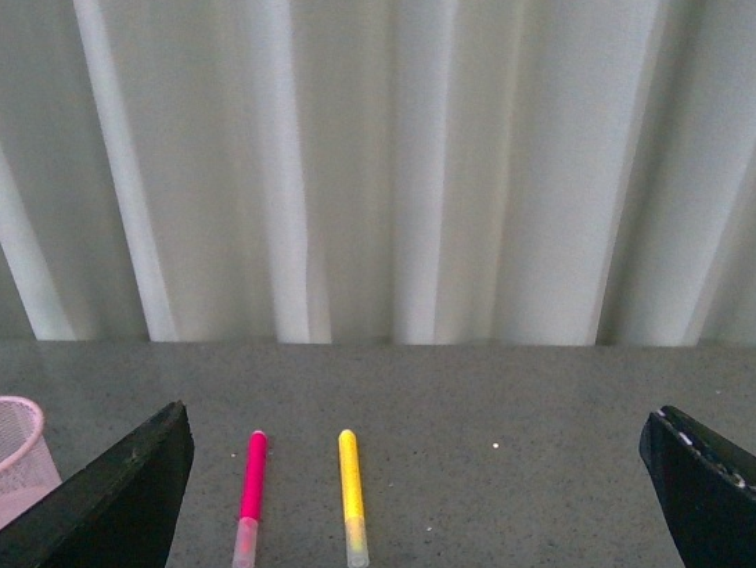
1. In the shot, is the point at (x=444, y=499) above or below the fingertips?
The point at (x=444, y=499) appears below the fingertips in the shot.
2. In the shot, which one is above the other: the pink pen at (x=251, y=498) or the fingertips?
In the shot, the fingertips are above the pink pen at (x=251, y=498).
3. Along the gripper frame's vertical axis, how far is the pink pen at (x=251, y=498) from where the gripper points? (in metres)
The gripper should go 0.284 metres down.
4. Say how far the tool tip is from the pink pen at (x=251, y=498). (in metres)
The pink pen at (x=251, y=498) is 0.372 metres away.
